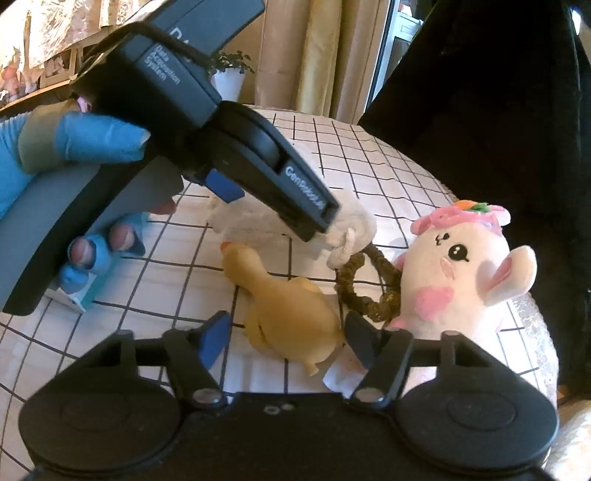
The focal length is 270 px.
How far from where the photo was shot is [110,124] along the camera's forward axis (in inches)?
3.00

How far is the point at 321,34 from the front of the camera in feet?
3.609

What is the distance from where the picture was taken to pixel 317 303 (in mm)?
158

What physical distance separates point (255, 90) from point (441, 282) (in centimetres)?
173.3

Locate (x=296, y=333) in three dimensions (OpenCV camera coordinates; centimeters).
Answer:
(0.3, 4.5, 14.8)

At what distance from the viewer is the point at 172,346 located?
7.9 centimetres

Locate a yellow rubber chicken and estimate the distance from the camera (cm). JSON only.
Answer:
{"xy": [288, 307], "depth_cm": 15.6}

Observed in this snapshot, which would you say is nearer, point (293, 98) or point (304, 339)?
point (304, 339)

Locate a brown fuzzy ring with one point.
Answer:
[354,289]

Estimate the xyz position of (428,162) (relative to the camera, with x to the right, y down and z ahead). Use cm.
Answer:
(24.6, -15.9, 42.9)

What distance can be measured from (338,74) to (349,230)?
1461mm

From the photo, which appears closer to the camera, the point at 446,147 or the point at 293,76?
the point at 446,147

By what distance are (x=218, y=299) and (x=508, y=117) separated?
0.517m

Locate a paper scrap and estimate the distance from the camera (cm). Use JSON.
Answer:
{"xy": [340, 377], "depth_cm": 15.0}

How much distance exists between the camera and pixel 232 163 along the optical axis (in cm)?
11.3

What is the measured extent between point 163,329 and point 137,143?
121 mm

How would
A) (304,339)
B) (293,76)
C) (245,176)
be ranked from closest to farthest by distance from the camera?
(245,176), (304,339), (293,76)

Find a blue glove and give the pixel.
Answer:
[85, 144]

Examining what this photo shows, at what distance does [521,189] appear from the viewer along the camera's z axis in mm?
309

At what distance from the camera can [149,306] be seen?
0.169 m

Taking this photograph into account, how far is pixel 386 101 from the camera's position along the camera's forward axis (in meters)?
0.559
